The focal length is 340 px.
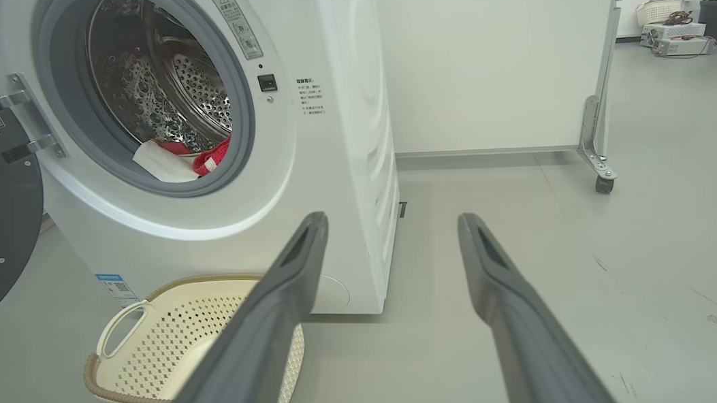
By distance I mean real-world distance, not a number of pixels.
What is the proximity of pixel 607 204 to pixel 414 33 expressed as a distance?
0.66 meters

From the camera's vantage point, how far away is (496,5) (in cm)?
82.0

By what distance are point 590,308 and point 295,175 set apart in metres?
0.56

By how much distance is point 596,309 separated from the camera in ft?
1.80

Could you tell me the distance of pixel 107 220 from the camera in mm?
585

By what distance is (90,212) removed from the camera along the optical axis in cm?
58.5

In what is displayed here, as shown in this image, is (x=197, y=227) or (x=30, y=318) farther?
(x=30, y=318)

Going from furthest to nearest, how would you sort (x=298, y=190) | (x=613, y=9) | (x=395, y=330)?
1. (x=613, y=9)
2. (x=395, y=330)
3. (x=298, y=190)

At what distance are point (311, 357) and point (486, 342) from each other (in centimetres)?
30.5

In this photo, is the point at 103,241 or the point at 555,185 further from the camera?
the point at 555,185

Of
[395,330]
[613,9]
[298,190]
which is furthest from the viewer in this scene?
[613,9]

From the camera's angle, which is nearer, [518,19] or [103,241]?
[103,241]

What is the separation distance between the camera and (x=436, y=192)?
984 mm

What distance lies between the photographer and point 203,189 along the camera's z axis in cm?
53.8

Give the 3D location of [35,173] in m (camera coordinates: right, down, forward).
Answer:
(-0.487, -0.042, 0.519)

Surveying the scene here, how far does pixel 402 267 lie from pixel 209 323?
0.40 m

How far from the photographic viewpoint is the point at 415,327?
59.0cm

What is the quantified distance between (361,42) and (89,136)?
1.505 feet

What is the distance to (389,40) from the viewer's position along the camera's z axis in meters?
0.91

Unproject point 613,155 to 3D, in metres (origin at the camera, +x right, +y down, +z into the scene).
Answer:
(0.807, -0.147, 0.997)

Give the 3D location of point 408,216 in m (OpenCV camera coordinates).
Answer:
(0.137, 0.042, 0.905)

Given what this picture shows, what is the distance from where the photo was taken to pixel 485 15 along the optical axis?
0.83 m

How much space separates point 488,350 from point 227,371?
56.1 centimetres
